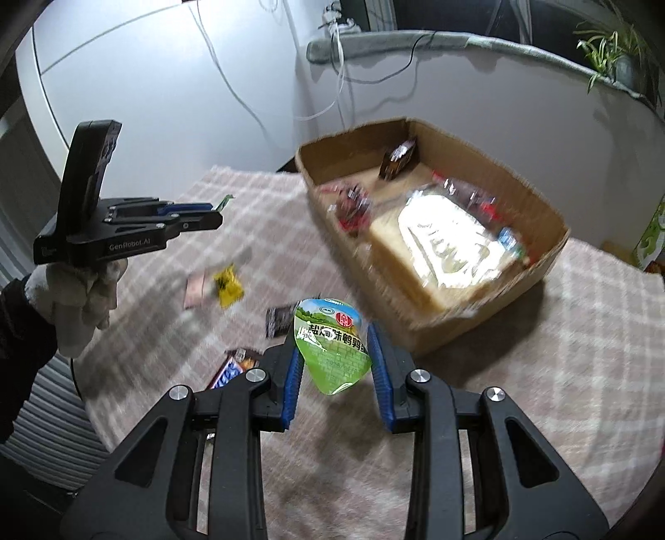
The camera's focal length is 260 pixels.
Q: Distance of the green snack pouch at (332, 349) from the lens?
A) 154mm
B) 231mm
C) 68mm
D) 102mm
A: D)
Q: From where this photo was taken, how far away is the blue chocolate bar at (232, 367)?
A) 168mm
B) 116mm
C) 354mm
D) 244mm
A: A)
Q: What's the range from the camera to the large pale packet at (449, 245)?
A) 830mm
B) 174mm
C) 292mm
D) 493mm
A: B)
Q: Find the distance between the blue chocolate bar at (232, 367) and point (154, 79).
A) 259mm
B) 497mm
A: B)
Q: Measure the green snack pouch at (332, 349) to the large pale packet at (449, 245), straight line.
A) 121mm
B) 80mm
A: A)
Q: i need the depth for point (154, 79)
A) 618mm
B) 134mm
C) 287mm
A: C)
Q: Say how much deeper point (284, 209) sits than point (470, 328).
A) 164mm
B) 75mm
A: A)
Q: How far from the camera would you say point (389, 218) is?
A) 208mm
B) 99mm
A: A)
